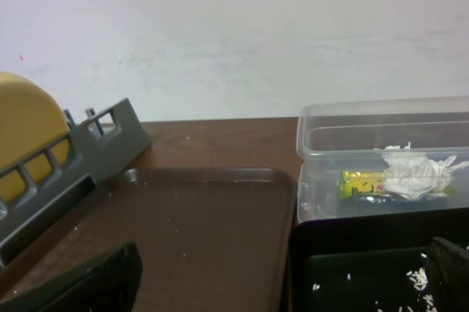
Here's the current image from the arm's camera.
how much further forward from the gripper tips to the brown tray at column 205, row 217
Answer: 228 millimetres
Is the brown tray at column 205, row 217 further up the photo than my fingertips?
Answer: Yes
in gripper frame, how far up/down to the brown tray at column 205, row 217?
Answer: Down 147 millimetres
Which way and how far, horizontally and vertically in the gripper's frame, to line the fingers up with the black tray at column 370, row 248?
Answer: Right 94 millimetres, then down 134 millimetres
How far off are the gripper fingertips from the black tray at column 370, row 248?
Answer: 228 millimetres
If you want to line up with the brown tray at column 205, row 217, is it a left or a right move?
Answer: Left
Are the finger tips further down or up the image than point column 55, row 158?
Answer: Down
